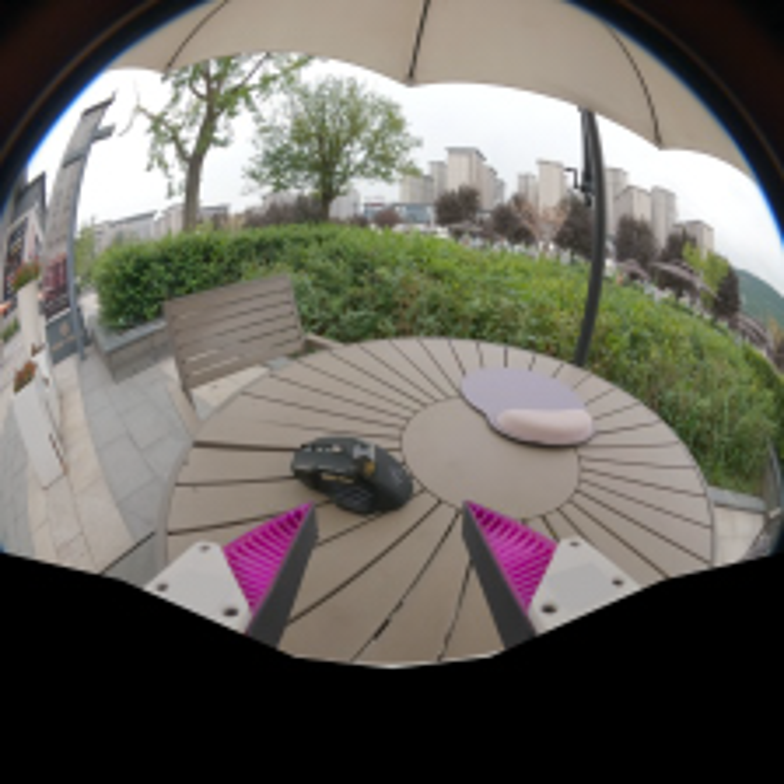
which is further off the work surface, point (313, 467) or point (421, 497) point (313, 467)
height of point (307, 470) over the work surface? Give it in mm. around 22 millimeters
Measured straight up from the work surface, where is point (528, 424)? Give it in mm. around 22 millimeters
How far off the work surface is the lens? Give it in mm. around 238 millimeters
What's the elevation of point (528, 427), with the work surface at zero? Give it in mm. around 19 millimeters
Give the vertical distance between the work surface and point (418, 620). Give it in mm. around 0 millimeters
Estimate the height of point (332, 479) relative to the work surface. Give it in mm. around 20 millimeters
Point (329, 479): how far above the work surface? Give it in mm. around 19 millimeters
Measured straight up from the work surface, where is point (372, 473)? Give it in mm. around 28 millimeters
